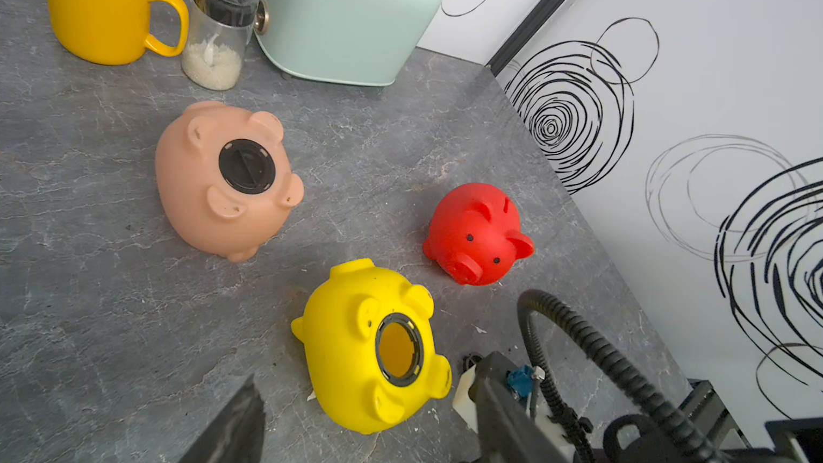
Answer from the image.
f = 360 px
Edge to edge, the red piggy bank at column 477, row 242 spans 107 millimetres.
